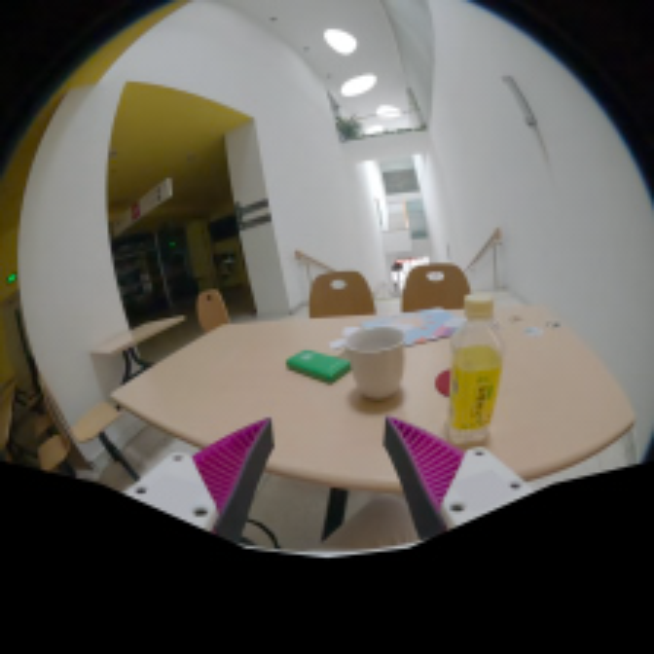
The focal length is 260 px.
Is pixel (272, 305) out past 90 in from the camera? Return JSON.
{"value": true}
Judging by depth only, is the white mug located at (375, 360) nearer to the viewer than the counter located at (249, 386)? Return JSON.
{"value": true}
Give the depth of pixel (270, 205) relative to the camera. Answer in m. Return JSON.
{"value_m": 3.566}
